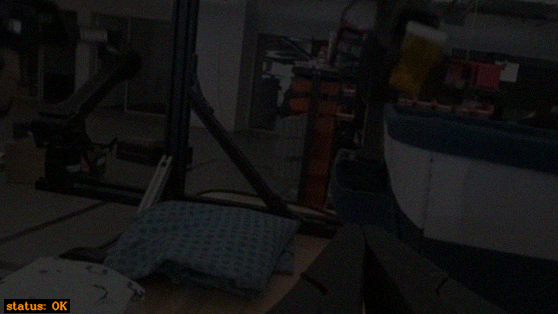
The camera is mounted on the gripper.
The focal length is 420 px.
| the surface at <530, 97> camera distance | 351.6 centimeters |
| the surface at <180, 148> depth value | 78.5 centimeters |
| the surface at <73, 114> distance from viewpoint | 81.8 centimeters |
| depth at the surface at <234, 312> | 48.1 centimeters |
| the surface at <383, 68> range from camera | 49.6 centimeters |
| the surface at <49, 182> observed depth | 85.0 centimeters |
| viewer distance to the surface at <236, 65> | 494.4 centimeters |
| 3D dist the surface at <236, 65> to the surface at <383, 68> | 458.8 centimeters |
